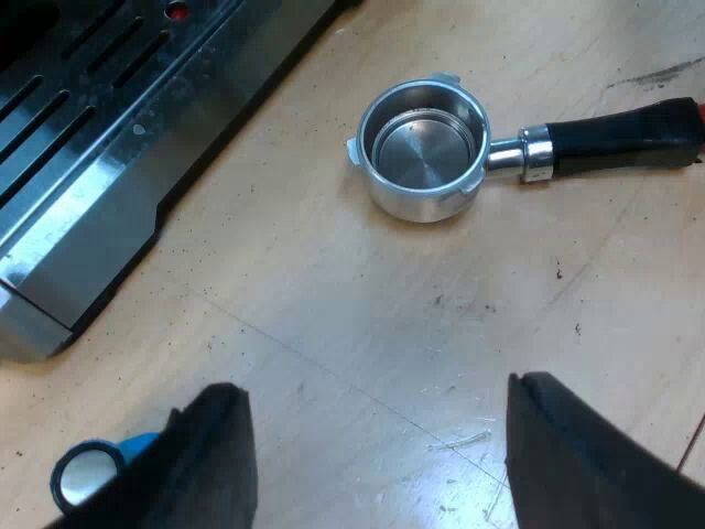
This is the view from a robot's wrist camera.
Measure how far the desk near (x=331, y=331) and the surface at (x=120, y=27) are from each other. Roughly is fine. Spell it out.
Seven inches

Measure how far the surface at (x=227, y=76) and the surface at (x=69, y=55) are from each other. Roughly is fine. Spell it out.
Three inches

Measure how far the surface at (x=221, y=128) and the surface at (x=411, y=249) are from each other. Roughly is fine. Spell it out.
Four inches

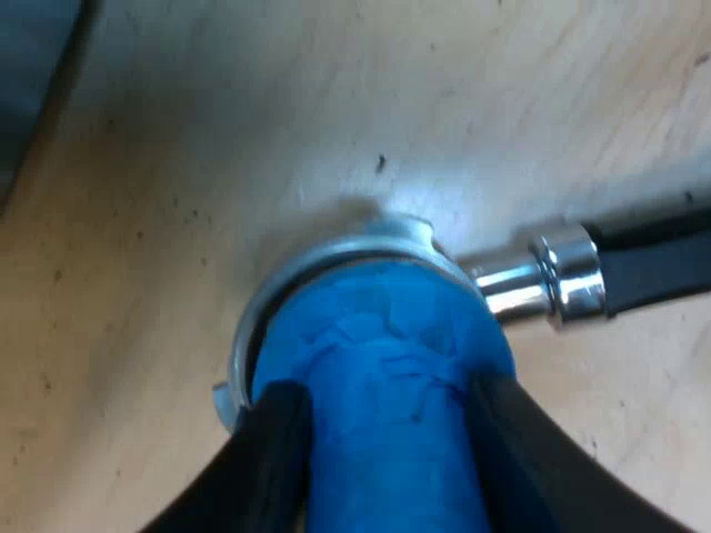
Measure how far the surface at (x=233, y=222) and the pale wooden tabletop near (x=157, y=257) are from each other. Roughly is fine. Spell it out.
One inch

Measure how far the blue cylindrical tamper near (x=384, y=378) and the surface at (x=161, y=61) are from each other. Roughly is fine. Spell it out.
Five inches

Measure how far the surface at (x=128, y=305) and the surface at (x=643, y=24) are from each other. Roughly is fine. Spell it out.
Six inches

